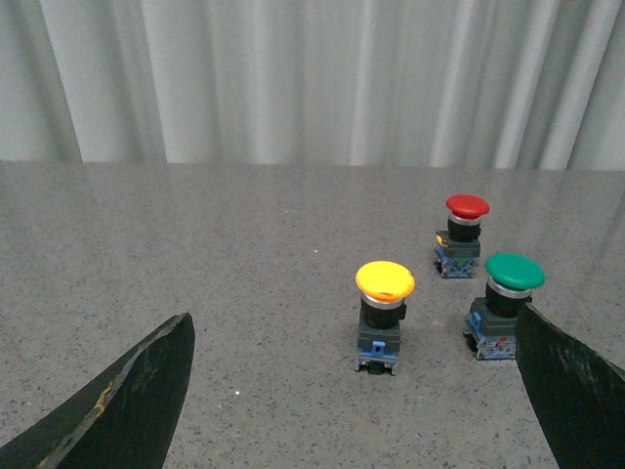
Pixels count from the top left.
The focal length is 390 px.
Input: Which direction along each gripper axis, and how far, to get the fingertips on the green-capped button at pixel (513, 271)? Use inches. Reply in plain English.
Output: In the end effector's frame, the offset from the fingertips to the green-capped button at pixel (513, 271) is 5.2 in to the right, 3.3 in down and 5.7 in forward.
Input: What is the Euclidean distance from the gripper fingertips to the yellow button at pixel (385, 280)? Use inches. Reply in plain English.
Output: The fingertips are 6.4 in from the yellow button at pixel (385, 280).
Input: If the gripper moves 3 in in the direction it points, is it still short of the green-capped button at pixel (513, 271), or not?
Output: yes
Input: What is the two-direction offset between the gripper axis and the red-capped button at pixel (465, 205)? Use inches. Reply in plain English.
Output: The sideways and vertical offset from the gripper's axis to the red-capped button at pixel (465, 205) is 5.2 in to the right and 3.2 in down.
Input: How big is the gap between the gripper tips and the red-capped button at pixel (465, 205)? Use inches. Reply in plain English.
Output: Estimated at 11.5 in.
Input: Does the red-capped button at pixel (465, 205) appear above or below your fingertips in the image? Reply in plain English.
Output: In the image, the red-capped button at pixel (465, 205) is above the fingertips.
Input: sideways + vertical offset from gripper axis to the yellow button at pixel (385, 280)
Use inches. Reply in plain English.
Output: To center the yellow button at pixel (385, 280) on the tool axis, the gripper moves 1.6 in to the right and 3.3 in down.
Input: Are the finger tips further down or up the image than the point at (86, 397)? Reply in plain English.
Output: The finger tips are further up in the image.
